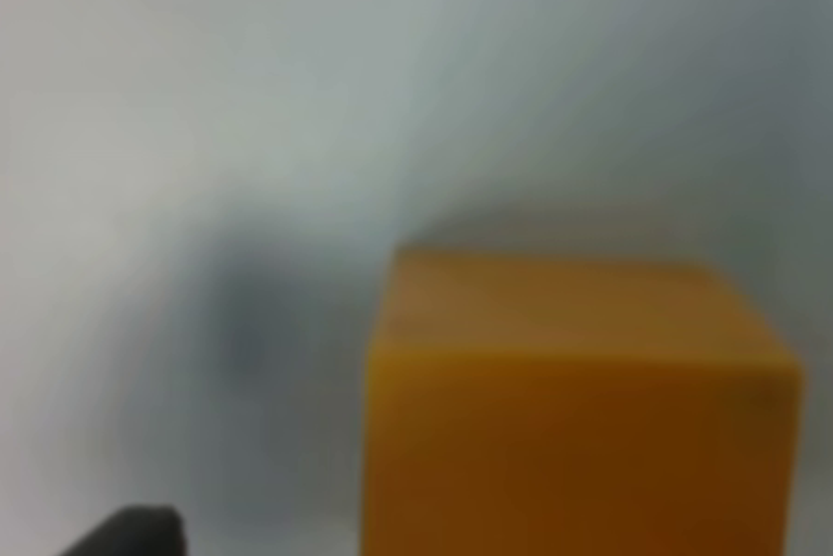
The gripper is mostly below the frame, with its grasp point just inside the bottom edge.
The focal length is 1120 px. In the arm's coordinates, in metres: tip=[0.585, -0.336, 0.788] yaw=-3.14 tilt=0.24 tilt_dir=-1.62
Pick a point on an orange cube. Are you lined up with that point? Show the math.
Orange cube: pixel (584, 423)
Where the gripper would land: (554, 547)
Error right in the image ≈ 0.002 m
Error up in the image ≈ 0.018 m
Image right, in the arm's axes = (cos(yaw), sin(yaw)) = (cos(-3.14), sin(-3.14)) = (-1.000, -0.002)
Image up, in the arm's axes = (-sin(yaw), cos(yaw)) = (0.002, -1.000)
Move = error right · image right + error up · image up = 0.002 · (-1.000, -0.002) + 0.018 · (0.002, -1.000) = (-0.002, -0.018) m
Goal = tip + move = (0.585, -0.336) + (-0.002, -0.018) = (0.583, -0.354) m
Distance to move = √((-0.002)² + (-0.018)²) = 0.018 m
Lined up (within 0.02 m)? 0.018 < 0.02, so yes
